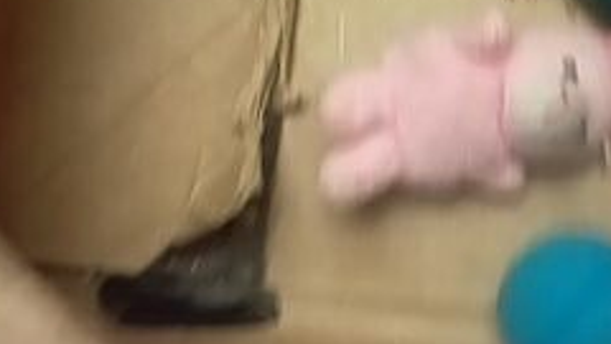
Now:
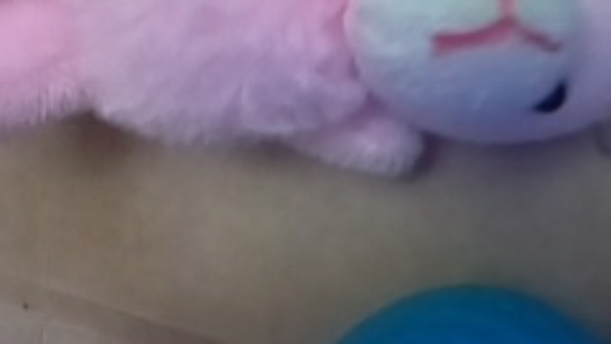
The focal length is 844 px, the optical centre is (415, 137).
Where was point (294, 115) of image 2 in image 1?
[484, 164]
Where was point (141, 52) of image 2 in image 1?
[433, 141]
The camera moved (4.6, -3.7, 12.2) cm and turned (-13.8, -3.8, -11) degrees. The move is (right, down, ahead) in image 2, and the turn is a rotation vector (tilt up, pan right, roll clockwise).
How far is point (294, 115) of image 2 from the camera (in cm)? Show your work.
Match in image 1: (484, 164)
Lens distortion: small
With the camera's turn undone = (484, 164) rotated by (13.8, 3.8, 11) degrees = (556, -23)
Parallax in x = 556 − 294 = 262 px
Pixels from centre = 556 − 415 = 141 px
Depth = (focal length × move right − pixels from centre × move ahead) / parallax = (844 × 4.6 − 141 × 12.2) / 262 = (3882.4 − 1720.2) / 262 = 2162.2 / 262 = 8.3 cm
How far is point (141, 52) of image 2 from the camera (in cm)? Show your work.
Match in image 1: (433, 141)
Lens distortion: small
With the camera's turn undone = (433, 141) rotated by (13.8, 3.8, 11) degrees = (509, -56)
Parallax in x = 509 − 141 = 368 px
Pixels from centre = 509 − 415 = 94 px
Depth = (focal length × move right − pixels from centre × move ahead) / parallax = (844 × 4.6 − 94 × 12.2) / 368 = (3882.4 − 1146.8) / 368 = 2735.6 / 368 = 7.4 cm
